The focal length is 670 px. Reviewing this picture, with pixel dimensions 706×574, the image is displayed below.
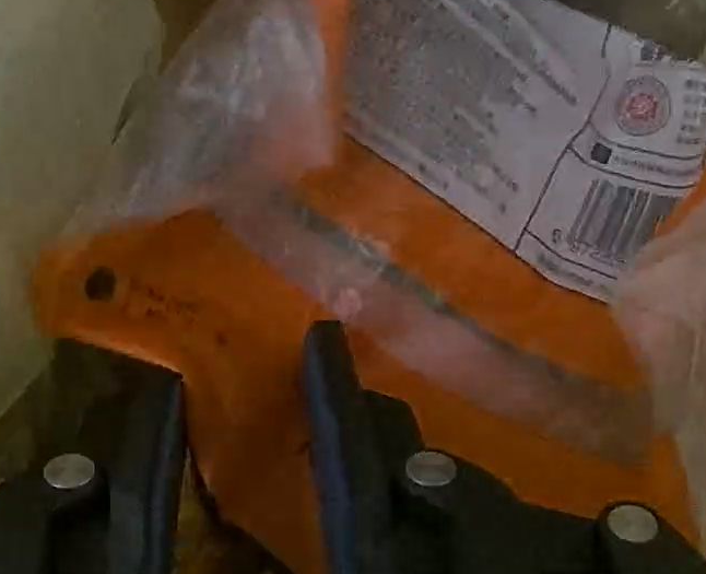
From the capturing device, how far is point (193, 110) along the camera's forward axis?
0.10 meters

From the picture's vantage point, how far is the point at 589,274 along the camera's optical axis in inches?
4.48

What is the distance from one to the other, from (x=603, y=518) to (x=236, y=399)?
55 mm

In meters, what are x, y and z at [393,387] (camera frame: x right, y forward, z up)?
(0.007, 0.107, -0.016)

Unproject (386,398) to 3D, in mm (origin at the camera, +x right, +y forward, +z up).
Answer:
(5, 96, -16)

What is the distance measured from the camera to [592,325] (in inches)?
4.42

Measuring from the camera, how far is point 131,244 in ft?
0.33

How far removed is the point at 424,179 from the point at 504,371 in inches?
1.37

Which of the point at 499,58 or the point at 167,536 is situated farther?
the point at 499,58

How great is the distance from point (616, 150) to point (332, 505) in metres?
0.08

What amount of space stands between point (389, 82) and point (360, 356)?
0.05 m

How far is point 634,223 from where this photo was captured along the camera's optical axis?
0.377ft

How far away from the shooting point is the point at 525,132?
0.382 ft

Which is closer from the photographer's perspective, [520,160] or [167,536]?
[167,536]

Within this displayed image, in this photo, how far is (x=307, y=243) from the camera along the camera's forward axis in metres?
0.11

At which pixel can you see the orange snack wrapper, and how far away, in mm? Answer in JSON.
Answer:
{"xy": [391, 217], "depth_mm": 112}

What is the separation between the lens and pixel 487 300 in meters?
0.11
